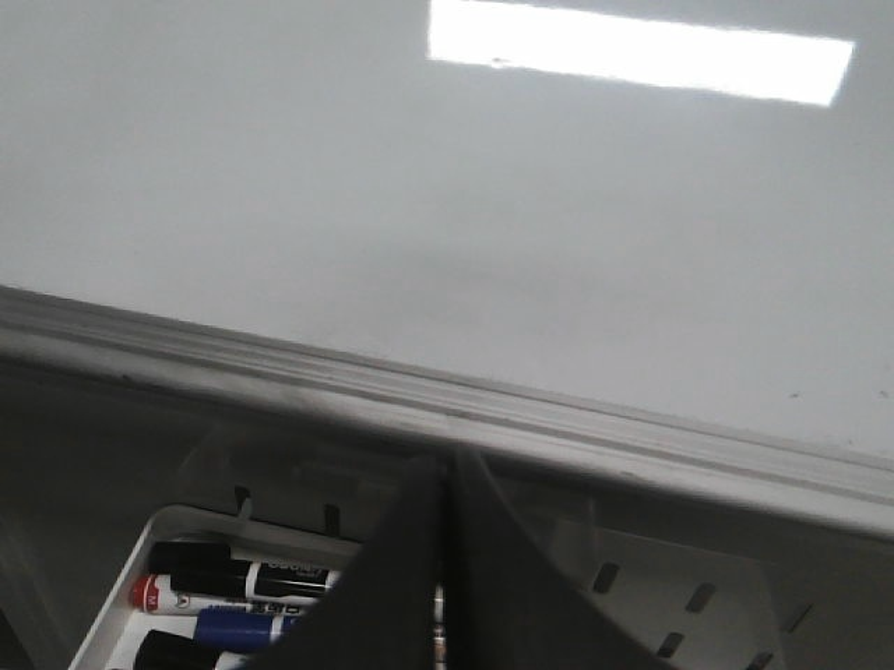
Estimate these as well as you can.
In the image, to point at the marker near (271, 582), up or down for the end effector? down
How far is the marker near (271, 582) laterally from where the fingertips are (mm)? No need to be exact. left 63
